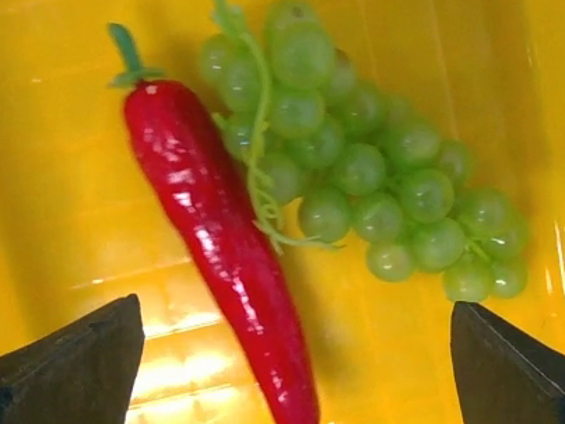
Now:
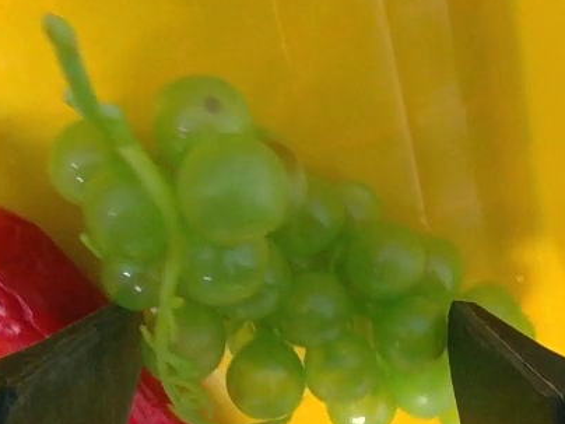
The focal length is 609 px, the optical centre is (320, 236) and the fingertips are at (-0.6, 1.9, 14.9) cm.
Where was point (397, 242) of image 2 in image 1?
[420, 127]
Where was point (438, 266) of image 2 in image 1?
[452, 157]
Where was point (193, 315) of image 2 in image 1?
[280, 156]
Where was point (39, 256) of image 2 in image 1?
[199, 114]
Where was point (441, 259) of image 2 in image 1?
[455, 152]
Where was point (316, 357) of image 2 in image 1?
[360, 205]
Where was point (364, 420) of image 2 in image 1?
[391, 267]
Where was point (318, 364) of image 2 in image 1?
[361, 211]
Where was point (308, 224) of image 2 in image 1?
[359, 107]
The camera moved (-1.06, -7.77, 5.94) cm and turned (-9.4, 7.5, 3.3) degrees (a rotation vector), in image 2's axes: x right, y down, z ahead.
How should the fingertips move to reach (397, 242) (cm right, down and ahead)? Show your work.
In image 1: (420, 127)
Lens distortion: small
Without the rotation = (420, 127) rotated by (9.4, -7.5, -3.3) degrees = (332, 18)
Parallax in y = 18 - 242 = -224 px
Pixels from centre = 18 - 236 = -218 px
Depth = (focal length * move down - pixels from centre * move ahead) / parallax = (609 * (-7.77) - (-218) * 5.94) / (-224) = (-4731.93 - (-1294.92)) / (-224) = -3437.01 / (-224) = 15.3 cm
Right of the camera = (x - centre x) * depth / focal length = (397 - 320) * 15.3 / 609 = 1.9 cm
Down from the camera = (y - centre y) * depth / focal length = (242 - 236) * 15.3 / 609 = 0.2 cm
Offset = (right, down, depth) - fingertips = (1.9, 0.2, 15.3) - (-0.6, 1.9, 14.9) = (2.5, -1.7, 0.4) cm
Would closing now pinch that exact spot? no
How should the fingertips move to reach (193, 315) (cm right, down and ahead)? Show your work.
In image 1: (280, 156)
Lens distortion: small
Without the rotation = (280, 156) rotated by (9.4, -7.5, -3.3) degrees = (188, 54)
Parallax in y = 54 - 315 = -261 px
Pixels from centre = 54 - 236 = -182 px
Depth = (focal length * move down - pixels from centre * move ahead) / parallax = (609 * (-7.77) - (-182) * 5.94) / (-261) = (-4731.93 - (-1081.08)) / (-261) = -3650.85 / (-261) = 14.0 cm
Right of the camera = (x - centre x) * depth / focal length = (193 - 320) * 14.0 / 609 = -2.9 cm
Down from the camera = (y - centre y) * depth / focal length = (315 - 236) * 14.0 / 609 = 1.8 cm
Offset = (right, down, depth) - fingertips = (-2.9, 1.8, 14.0) - (-0.6, 1.9, 14.9) = (-2.3, -0.1, -0.9) cm
Would closing now pinch that exact spot? maybe
